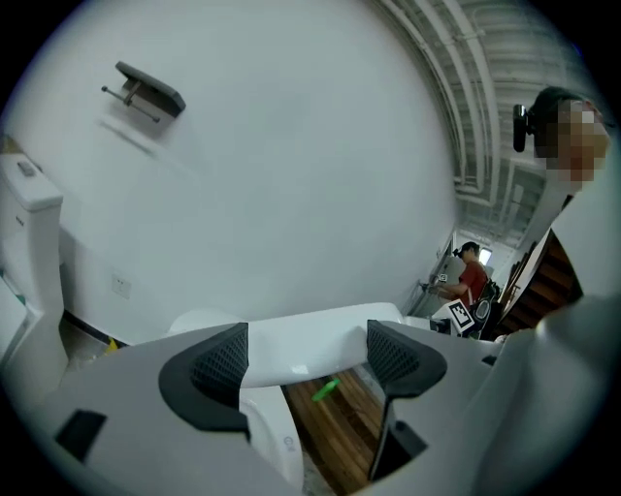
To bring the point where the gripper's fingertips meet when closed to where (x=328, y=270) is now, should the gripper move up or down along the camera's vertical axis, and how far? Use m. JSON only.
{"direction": "down", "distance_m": 0.055}

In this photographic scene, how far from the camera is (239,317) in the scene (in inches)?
22.53

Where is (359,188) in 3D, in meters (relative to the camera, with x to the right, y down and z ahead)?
(0.237, -0.287, 0.643)

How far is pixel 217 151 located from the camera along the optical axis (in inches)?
13.99

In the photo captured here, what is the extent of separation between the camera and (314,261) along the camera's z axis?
0.665 metres

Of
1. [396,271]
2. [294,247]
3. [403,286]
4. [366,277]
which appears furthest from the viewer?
[403,286]

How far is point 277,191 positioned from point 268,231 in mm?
146

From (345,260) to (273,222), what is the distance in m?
0.430

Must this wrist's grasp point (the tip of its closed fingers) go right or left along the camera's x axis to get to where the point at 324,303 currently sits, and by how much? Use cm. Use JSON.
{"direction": "right", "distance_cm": 7.9}

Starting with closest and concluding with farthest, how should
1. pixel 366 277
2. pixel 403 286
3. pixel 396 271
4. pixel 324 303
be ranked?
pixel 324 303, pixel 366 277, pixel 396 271, pixel 403 286

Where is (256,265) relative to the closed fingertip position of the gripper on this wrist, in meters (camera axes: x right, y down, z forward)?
(-0.209, 0.011, 0.433)

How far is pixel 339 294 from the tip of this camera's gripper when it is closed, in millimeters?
768

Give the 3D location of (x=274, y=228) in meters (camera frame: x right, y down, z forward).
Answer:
(-0.129, -0.077, 0.528)

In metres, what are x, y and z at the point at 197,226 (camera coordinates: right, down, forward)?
(-0.357, -0.074, 0.401)

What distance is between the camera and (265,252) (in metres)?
0.543

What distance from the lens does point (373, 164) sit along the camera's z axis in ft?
2.075

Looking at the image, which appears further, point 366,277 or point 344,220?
point 366,277

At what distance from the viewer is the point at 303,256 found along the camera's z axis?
0.627m

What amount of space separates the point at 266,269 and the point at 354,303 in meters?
0.678

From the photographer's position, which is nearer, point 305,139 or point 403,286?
point 305,139

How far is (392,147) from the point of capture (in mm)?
651

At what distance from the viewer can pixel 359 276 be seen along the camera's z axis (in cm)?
85.9

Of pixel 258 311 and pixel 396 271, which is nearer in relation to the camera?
pixel 258 311

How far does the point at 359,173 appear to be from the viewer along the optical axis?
2.021ft

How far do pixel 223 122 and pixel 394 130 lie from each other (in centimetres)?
84.0

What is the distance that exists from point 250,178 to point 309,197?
224mm

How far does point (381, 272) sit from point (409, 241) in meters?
0.378
